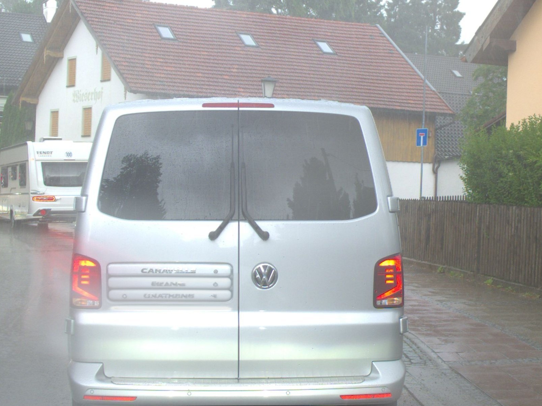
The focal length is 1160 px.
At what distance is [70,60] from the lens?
53.5 metres

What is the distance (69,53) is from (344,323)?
48.5 metres

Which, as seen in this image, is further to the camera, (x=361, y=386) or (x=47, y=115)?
(x=47, y=115)

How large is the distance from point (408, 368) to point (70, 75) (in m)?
49.1

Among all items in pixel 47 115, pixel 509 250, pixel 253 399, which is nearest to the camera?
pixel 253 399

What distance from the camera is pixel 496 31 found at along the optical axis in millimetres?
21704

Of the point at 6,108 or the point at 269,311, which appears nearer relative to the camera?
the point at 269,311

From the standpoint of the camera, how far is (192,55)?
4820 centimetres

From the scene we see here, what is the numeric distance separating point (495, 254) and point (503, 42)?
268 inches

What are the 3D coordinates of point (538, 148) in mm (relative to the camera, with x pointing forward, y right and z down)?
(14661, 3380, -687)

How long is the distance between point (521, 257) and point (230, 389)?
10095 millimetres

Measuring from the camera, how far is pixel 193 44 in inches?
1940

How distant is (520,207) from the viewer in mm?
15611

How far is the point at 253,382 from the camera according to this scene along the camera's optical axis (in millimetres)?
5881

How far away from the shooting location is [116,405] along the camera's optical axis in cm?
584

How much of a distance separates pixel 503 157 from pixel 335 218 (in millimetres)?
10600

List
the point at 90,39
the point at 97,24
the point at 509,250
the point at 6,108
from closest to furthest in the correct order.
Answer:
1. the point at 509,250
2. the point at 97,24
3. the point at 90,39
4. the point at 6,108

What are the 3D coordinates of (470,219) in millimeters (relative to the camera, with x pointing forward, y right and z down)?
(17397, 2982, 246)

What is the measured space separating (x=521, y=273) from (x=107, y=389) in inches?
404

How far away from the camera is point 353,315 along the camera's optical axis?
5.95 metres

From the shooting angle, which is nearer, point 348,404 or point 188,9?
point 348,404

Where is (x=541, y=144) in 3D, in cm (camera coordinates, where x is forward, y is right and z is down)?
(1475, 344, -74)

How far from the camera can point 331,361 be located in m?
5.89
